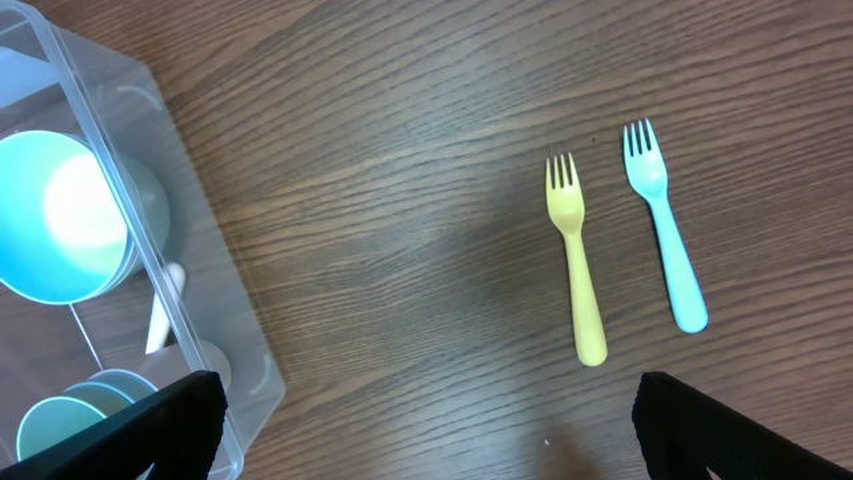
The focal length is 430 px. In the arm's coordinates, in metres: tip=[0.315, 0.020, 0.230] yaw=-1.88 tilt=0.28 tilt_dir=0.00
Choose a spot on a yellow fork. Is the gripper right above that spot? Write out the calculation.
Yellow fork: pixel (567, 211)
Spot straight below the gripper: (452, 235)
Gap right in the image ≈ 0.082 m
Gap up in the image ≈ 0.021 m
Image right, in the arm's axes = (cos(yaw), sin(yaw)) = (cos(-1.88), sin(-1.88)) = (-0.304, -0.953)
Image up, in the arm's axes = (-sin(yaw), cos(yaw)) = (0.953, -0.304)
Move = gap right * image right + gap up * image up = 0.082 * (-0.304, -0.953) + 0.021 * (0.953, -0.304) = (-0.005, -0.085) m
New position = tip + move = (0.315, 0.020) + (-0.005, -0.085) = (0.310, -0.065) m
Length of the move = sqrt((-0.005)^2 + (-0.085)^2) = 0.085 m
Lined up (within 0.02 m)? 0.085 >= 0.02, so no
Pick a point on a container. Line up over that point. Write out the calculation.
Container: pixel (77, 91)
Spot straight below the gripper: (452, 235)
Gap right in the image ≈ -0.212 m
Gap up in the image ≈ 0.092 m
Image right, in the arm's axes = (cos(yaw), sin(yaw)) = (cos(-1.88), sin(-1.88)) = (-0.304, -0.953)
Image up, in the arm's axes = (-sin(yaw), cos(yaw)) = (0.953, -0.304)
Move = gap right * image right + gap up * image up = -0.212 * (-0.304, -0.953) + 0.092 * (0.953, -0.304) = (0.152, 0.174) m
New position = tip + move = (0.315, 0.020) + (0.152, 0.174) = (0.467, 0.194) m
Length of the move = sqrt(0.152^2 + 0.174^2) = 0.231 m
Lined up before moving (within 0.02 m)? 0.231 >= 0.02, so no
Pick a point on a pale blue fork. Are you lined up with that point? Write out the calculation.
Pale blue fork: pixel (644, 159)
Spot straight below the gripper: (452, 235)
Gap right in the image ≈ 0.132 m
Gap up in the image ≈ 0.058 m
Image right, in the arm's axes = (cos(yaw), sin(yaw)) = (cos(-1.88), sin(-1.88)) = (-0.304, -0.953)
Image up, in the arm's axes = (-sin(yaw), cos(yaw)) = (0.953, -0.304)
Move = gap right * image right + gap up * image up = 0.132 * (-0.304, -0.953) + 0.058 * (0.953, -0.304) = (0.015, -0.143) m
New position = tip + move = (0.315, 0.020) + (0.015, -0.143) = (0.330, -0.123) m
Length of the move = sqrt(0.015^2 + (-0.143)^2) = 0.144 m
Lined up (within 0.02 m)? 0.144 >= 0.02, so no
